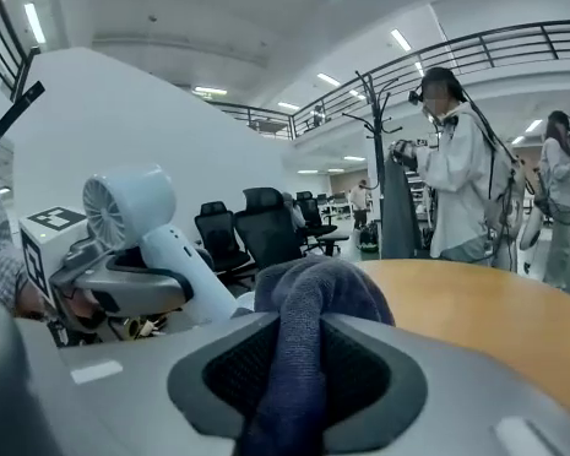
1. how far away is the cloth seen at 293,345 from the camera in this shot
9cm
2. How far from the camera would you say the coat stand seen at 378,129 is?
87cm
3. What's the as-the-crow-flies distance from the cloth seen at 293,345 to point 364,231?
277cm
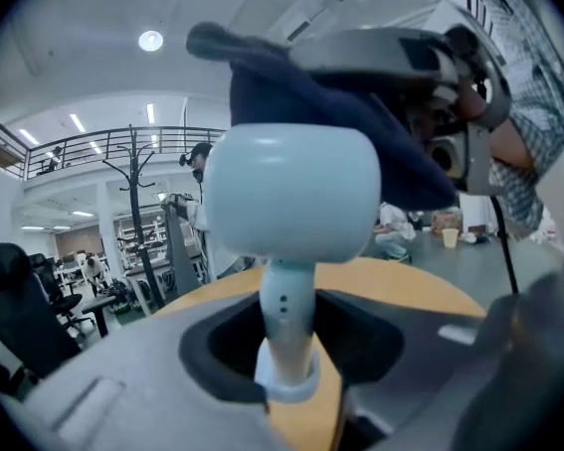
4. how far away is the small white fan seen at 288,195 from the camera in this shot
5cm
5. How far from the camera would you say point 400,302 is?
30cm
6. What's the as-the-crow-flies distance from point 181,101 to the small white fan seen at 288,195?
535cm
